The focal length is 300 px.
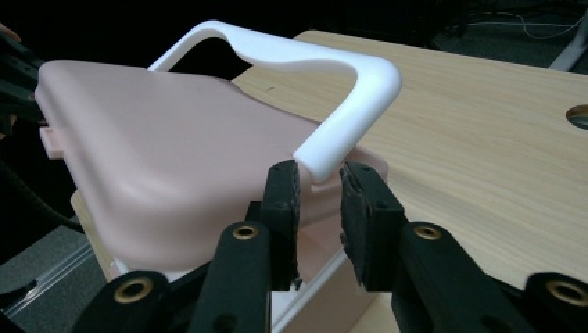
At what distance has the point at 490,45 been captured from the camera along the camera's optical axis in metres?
1.550

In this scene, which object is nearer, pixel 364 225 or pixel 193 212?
pixel 364 225

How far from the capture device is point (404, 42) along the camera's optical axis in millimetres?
1622

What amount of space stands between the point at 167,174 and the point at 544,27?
2.064m

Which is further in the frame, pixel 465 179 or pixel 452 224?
pixel 465 179

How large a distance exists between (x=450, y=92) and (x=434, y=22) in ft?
4.932

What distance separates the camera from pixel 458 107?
41.4cm

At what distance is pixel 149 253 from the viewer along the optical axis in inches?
4.04

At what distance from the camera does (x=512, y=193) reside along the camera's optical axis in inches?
12.20

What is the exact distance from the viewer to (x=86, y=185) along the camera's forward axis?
0.454ft

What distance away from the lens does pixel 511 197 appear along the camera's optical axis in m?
0.307

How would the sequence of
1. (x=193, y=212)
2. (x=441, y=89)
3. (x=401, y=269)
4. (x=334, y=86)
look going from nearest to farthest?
(x=401, y=269), (x=193, y=212), (x=441, y=89), (x=334, y=86)

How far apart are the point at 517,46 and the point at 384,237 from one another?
1.887 m

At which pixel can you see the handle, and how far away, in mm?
(333,131), 139 mm

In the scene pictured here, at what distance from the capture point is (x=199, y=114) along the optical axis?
203 mm

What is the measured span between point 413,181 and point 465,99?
0.167 meters

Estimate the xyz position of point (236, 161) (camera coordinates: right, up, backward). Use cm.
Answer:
(-2.9, 0.2, -15.3)

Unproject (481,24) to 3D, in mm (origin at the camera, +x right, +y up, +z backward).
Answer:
(1072, 807, -1701)
